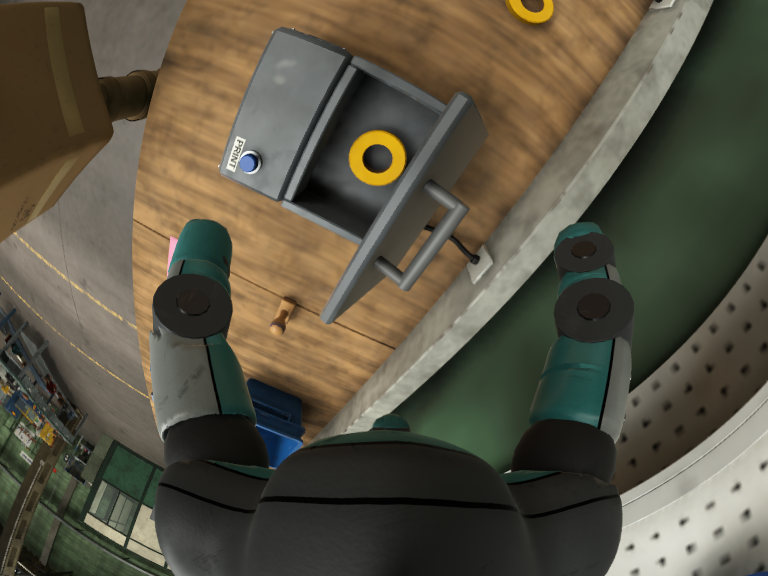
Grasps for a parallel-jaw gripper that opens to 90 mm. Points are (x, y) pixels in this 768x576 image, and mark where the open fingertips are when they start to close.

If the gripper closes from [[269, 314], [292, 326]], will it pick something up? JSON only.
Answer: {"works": true}

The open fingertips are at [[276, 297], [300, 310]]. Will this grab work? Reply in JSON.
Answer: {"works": false, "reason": "misses"}

